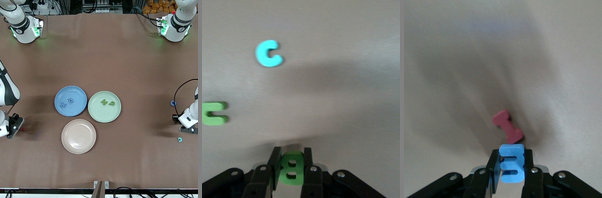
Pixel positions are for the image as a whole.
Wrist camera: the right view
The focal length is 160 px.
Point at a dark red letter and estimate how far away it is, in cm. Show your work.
Pixel: (509, 127)
Edge pixels: (497, 113), (518, 141)
Apparent span = sqrt((518 - 497)^2 + (141 - 113)^2) = 35 px
Actual span: about 3.4 cm
Distance = focal length * actual span / apparent span = 160 * 3.4 / 35 = 15.5 cm
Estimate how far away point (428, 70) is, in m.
0.150
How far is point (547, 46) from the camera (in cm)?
14.9
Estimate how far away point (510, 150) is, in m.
0.141
